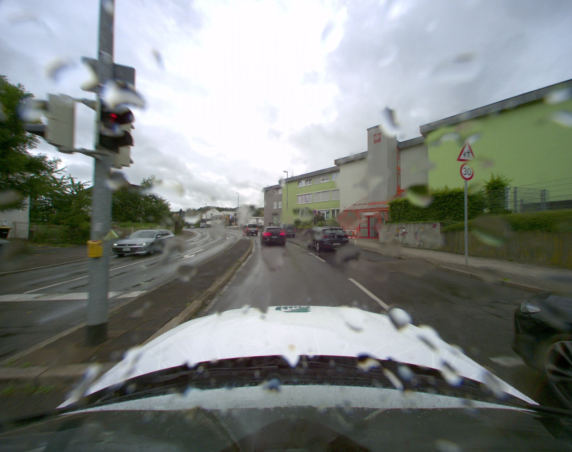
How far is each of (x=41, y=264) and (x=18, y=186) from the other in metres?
4.12

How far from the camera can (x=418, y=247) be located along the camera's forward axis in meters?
12.1

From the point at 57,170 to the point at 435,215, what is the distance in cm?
2075

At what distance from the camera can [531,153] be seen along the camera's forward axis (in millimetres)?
16113

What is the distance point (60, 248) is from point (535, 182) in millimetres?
33636

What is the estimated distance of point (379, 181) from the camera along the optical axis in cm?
2263

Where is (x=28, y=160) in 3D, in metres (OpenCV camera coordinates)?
(-10.54, -2.57, 8.63)

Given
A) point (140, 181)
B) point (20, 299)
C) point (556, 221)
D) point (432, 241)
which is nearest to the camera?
point (20, 299)

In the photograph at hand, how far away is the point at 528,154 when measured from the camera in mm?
16222

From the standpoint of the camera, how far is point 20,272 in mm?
7808

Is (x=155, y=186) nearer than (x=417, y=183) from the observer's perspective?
No

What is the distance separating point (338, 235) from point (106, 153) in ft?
33.6

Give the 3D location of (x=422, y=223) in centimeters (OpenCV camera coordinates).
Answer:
(750, -7, 1206)

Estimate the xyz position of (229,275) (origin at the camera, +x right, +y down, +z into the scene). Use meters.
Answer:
(-1.77, 1.47, 6.25)

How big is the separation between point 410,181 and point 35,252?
30.9 meters

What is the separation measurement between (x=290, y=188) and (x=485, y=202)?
113 feet

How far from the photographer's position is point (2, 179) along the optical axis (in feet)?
28.2

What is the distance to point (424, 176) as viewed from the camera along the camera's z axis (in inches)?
929

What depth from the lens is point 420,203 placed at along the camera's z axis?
1321 cm

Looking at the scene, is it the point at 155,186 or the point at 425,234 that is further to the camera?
the point at 155,186

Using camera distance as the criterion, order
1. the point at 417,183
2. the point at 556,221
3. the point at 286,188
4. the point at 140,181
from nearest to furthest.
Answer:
the point at 556,221 < the point at 417,183 < the point at 140,181 < the point at 286,188

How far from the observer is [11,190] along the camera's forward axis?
9.79m
